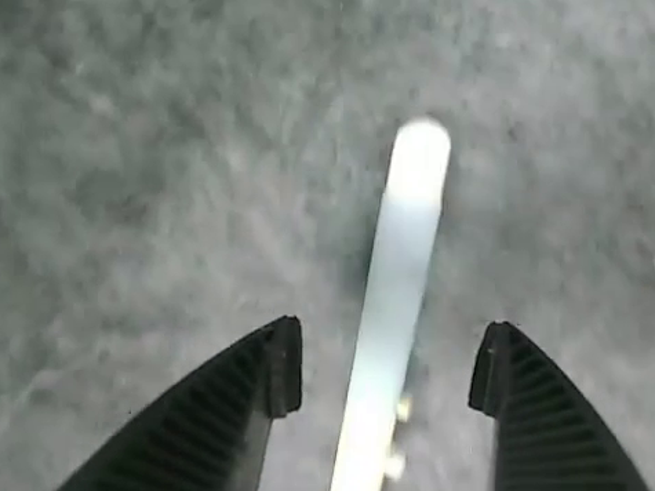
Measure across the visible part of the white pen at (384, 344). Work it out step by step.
Real size ~ 1.3 cm
Edges: (357, 340), (411, 349)
Apparent size = sqrt((411 - 357)**2 + (349 - 340)**2) = 55 px
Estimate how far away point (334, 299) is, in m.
0.139
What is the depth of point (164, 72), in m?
0.122
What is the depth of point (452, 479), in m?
0.157
